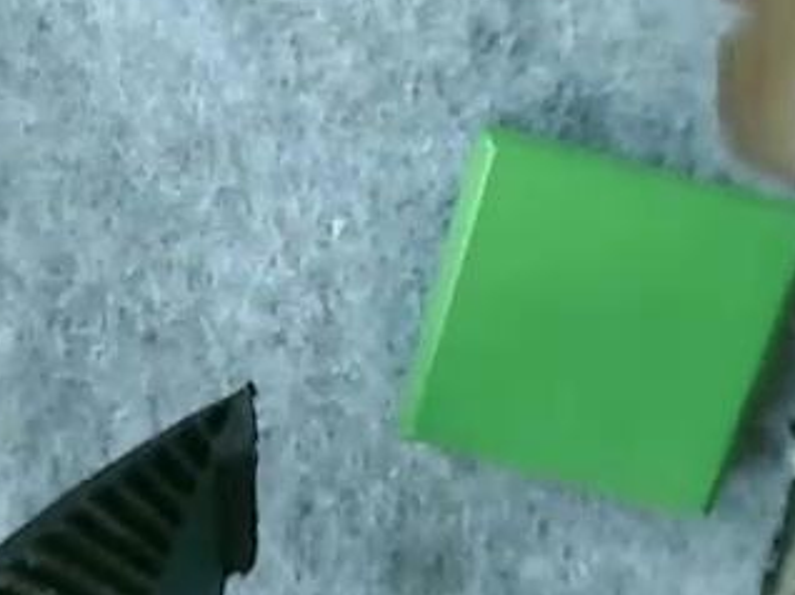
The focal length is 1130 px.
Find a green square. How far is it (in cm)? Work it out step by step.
Pixel: (611, 293)
Endpoints: (442, 277), (762, 367)
Size in the image = sqrt((762 - 442)**2 + (367 - 277)**2) = 332 px
True size ~ 3.4 cm
Depth = focal length * true size / size in the image = 1130 * 3.4 / 332 = 11.6 cm
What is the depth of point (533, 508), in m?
0.136
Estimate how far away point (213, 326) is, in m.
0.134
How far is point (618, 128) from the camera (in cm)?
12.0
